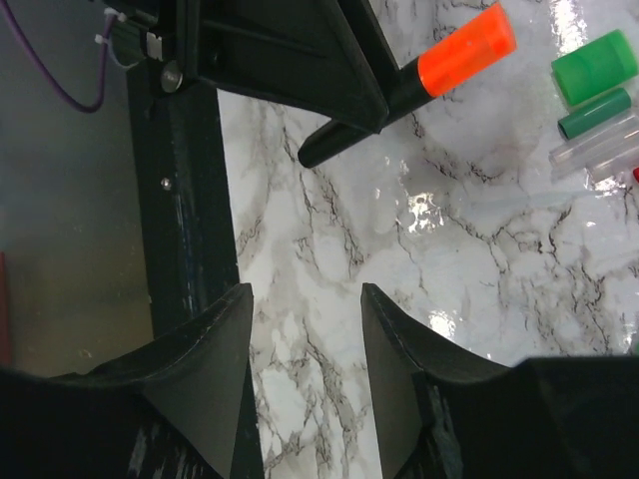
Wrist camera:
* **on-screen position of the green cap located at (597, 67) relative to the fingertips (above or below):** above
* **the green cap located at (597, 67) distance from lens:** 192mm
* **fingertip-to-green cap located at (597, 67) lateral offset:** 143mm to the right
